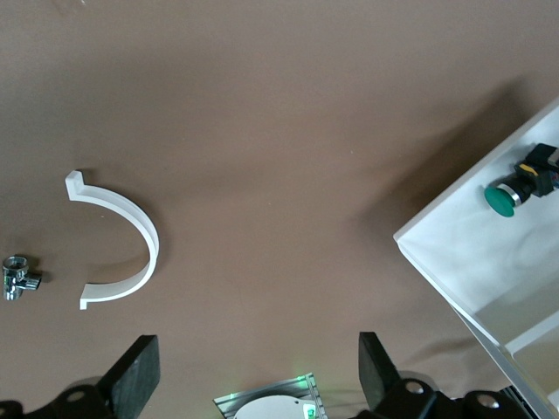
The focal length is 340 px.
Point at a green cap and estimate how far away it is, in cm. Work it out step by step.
Pixel: (501, 200)
Opposite edges: (492, 208), (508, 193)
Size in pixels = √((508 - 492)² + (208 - 193)²) = 22 px
True size ≈ 2.2 cm
Depth = focal length · true size / size in pixels = 340 · 2.2 / 22 = 34.0 cm
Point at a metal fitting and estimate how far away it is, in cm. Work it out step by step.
Pixel: (17, 278)
Opposite edges: (21, 255), (22, 290)
Size in pixels = √((22 - 21)² + (290 - 255)²) = 35 px
True size ≈ 4.5 cm
Depth = focal length · true size / size in pixels = 340 · 4.5 / 35 = 43.7 cm
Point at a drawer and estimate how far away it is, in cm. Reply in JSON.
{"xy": [489, 271], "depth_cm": 44.6}
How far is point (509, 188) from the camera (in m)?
0.352
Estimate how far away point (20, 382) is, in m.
0.526
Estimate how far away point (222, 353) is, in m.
0.562
